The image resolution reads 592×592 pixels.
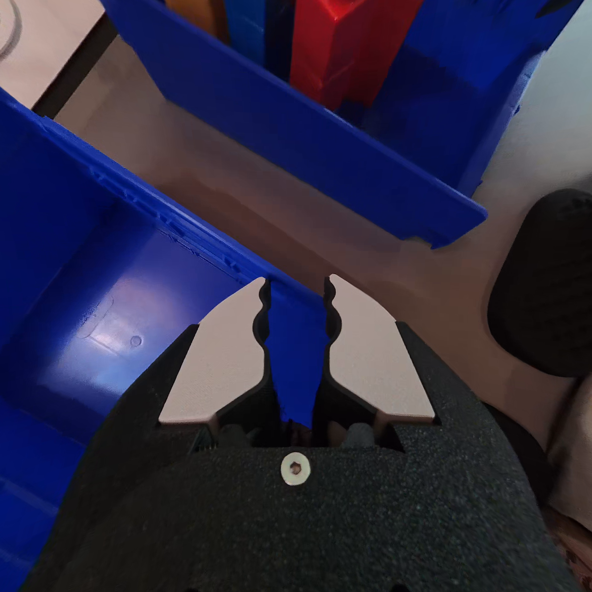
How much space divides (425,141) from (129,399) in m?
0.316

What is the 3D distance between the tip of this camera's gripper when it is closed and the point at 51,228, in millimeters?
190

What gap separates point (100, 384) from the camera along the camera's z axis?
8.19 inches

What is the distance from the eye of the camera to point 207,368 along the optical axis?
7.6 cm

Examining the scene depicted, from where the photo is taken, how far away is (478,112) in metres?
0.255

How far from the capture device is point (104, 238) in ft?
0.706

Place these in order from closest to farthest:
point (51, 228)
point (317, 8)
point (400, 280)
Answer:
point (317, 8) < point (51, 228) < point (400, 280)

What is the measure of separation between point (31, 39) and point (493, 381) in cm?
53.1

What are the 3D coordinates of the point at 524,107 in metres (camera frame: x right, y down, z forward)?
(0.246, -0.203, 0.267)

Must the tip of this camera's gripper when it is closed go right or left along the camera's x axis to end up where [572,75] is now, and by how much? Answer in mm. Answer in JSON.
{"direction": "right", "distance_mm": 306}

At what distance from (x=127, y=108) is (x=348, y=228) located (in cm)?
23.2

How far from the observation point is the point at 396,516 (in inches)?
1.71

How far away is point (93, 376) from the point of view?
0.208 metres

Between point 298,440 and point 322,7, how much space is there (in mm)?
297

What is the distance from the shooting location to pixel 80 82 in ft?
0.736

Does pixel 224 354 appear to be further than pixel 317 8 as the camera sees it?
No

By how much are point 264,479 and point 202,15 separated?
0.262m

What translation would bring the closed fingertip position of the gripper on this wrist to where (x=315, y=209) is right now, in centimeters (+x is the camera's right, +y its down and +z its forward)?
(1.8, -7.5, 9.6)

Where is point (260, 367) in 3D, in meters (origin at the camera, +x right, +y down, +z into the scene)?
(-0.011, 0.022, 0.076)

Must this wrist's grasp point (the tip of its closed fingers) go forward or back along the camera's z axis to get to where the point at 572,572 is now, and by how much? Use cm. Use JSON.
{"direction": "forward", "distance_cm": 4.7}

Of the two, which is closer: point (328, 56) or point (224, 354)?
point (224, 354)

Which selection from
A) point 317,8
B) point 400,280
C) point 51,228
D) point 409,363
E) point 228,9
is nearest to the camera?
point 409,363

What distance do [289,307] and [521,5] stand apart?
0.307 meters

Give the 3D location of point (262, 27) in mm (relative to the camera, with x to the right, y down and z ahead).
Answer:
(-22, -173, 160)

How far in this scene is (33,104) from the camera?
0.216 meters

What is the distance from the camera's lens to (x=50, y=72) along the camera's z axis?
0.717ft

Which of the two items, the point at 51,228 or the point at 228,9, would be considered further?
the point at 51,228
